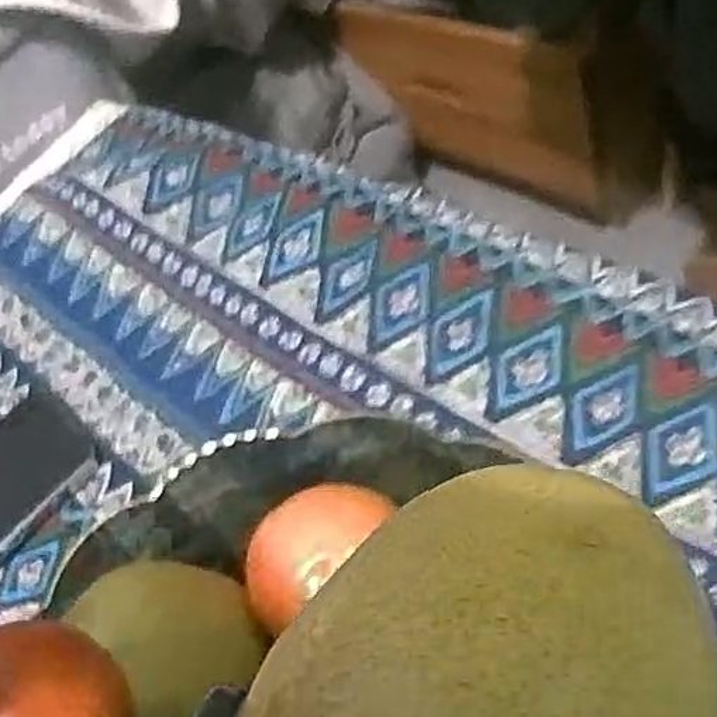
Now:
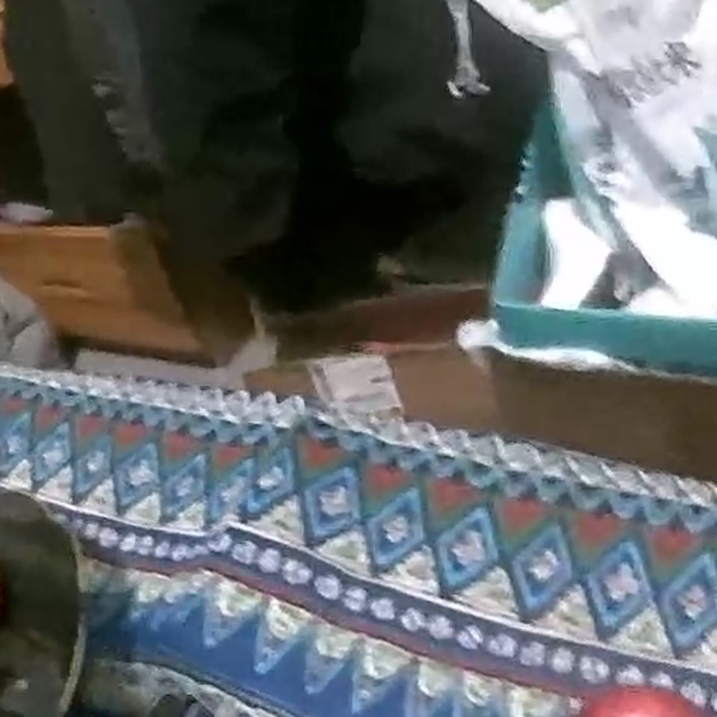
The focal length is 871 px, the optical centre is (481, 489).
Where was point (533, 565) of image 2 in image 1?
out of view
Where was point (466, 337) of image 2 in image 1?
out of view
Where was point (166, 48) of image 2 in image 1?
out of view
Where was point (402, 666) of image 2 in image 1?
out of view
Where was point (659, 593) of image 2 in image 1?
out of view
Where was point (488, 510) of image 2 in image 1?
out of view
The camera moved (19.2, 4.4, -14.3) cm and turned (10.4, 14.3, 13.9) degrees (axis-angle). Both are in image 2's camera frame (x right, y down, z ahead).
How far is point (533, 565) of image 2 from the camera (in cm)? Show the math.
Match in image 1: out of view, so can't triangulate
Estimated depth ≈ 39.9 cm
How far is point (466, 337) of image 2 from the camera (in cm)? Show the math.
Match in image 1: out of view, so can't triangulate
Estimated depth ≈ 59.4 cm
